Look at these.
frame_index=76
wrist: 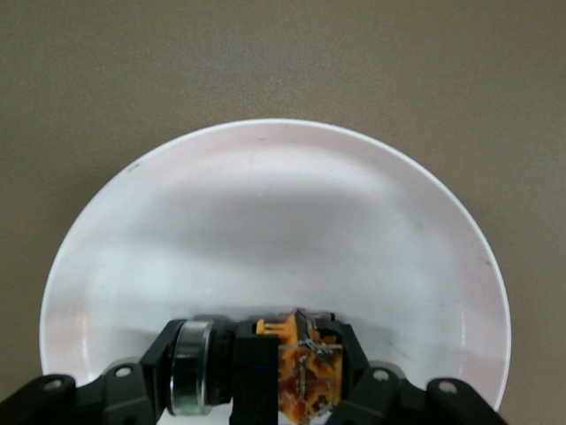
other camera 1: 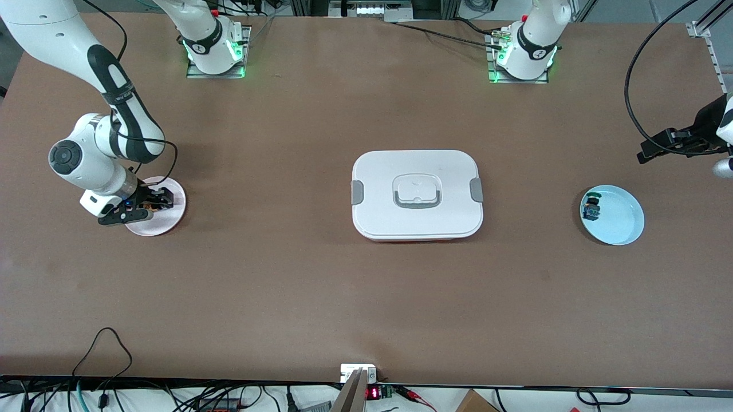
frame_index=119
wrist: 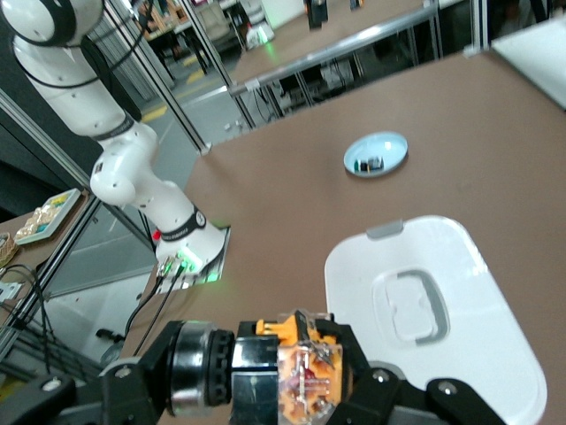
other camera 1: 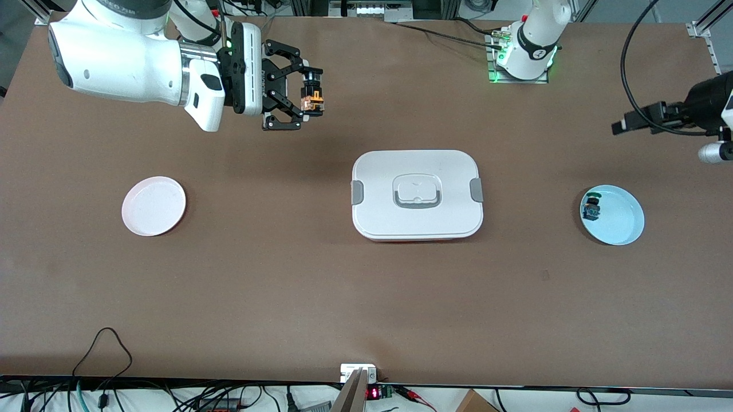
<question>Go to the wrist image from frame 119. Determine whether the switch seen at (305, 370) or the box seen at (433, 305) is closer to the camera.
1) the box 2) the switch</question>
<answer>2</answer>
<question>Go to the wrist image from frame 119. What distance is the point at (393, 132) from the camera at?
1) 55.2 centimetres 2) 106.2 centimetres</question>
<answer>2</answer>
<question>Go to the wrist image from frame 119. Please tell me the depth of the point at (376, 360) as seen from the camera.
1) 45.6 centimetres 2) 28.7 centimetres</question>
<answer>1</answer>
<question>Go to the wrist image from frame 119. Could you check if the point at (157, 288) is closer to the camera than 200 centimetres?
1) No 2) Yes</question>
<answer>2</answer>
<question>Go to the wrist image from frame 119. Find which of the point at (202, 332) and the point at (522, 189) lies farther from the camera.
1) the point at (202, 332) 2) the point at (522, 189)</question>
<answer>2</answer>
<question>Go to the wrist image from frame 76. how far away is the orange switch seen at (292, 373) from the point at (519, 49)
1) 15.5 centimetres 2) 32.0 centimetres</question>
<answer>1</answer>
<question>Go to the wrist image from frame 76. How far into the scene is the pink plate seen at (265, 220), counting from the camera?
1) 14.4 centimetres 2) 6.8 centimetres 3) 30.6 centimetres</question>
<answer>1</answer>
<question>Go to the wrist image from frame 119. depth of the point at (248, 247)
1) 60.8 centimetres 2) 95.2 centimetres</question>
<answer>2</answer>
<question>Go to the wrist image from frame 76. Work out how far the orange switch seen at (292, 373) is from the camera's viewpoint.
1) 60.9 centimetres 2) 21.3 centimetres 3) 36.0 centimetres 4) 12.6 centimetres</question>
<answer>4</answer>
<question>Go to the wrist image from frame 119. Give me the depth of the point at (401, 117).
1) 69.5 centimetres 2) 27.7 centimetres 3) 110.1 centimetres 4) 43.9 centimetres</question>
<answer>3</answer>
